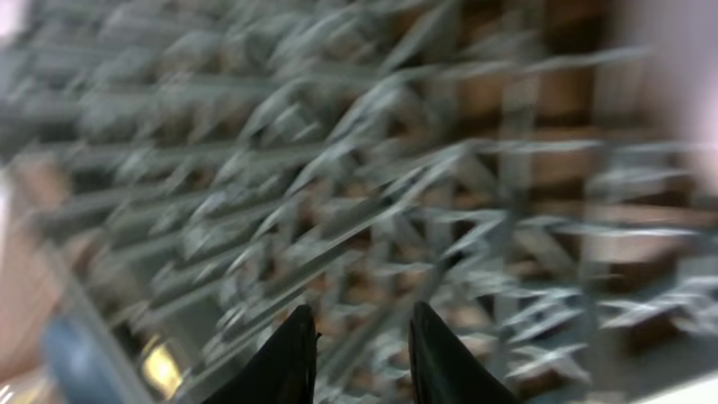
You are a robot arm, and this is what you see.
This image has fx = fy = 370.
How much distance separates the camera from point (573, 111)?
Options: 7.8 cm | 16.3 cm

16.3 cm

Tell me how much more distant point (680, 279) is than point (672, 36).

2.2 cm.

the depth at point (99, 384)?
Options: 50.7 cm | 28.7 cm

50.7 cm

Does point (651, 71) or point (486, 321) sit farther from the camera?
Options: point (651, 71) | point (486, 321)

point (486, 321)

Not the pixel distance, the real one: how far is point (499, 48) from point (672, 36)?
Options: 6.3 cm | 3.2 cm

6.3 cm

